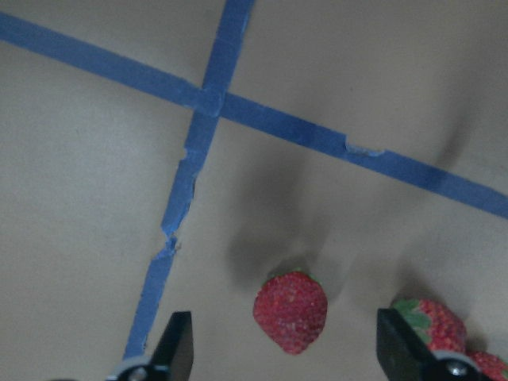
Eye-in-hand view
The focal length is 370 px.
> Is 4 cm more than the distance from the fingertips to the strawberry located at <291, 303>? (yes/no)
Yes
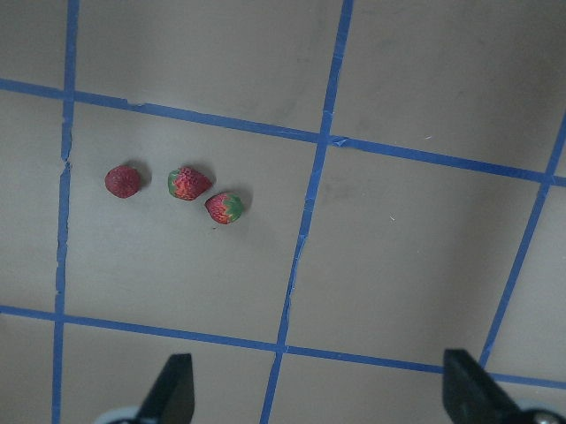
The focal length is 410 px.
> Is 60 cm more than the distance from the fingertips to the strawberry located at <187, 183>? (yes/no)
Yes
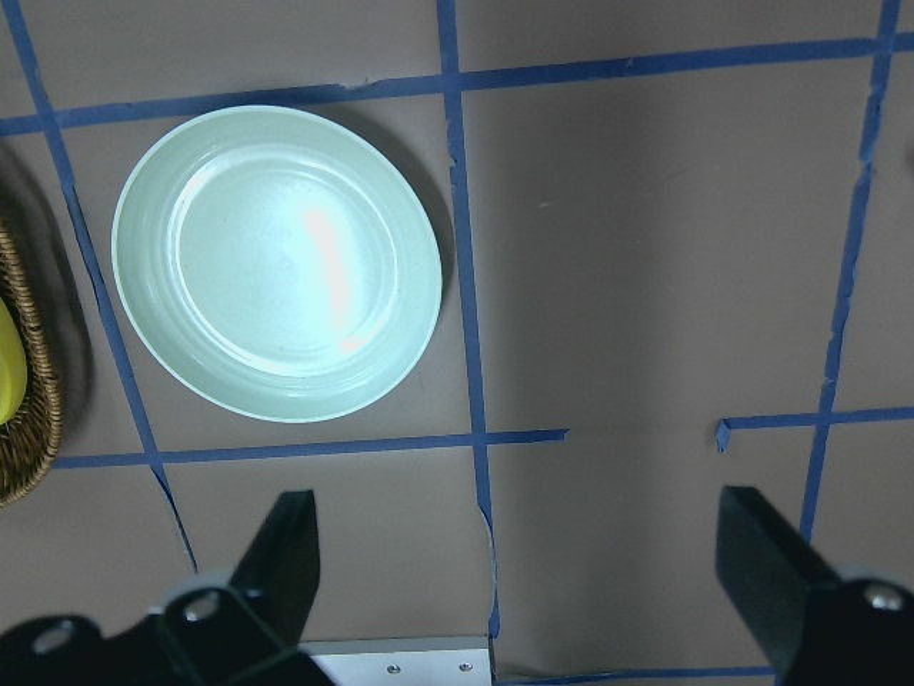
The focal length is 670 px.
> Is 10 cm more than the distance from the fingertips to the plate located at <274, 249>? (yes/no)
No
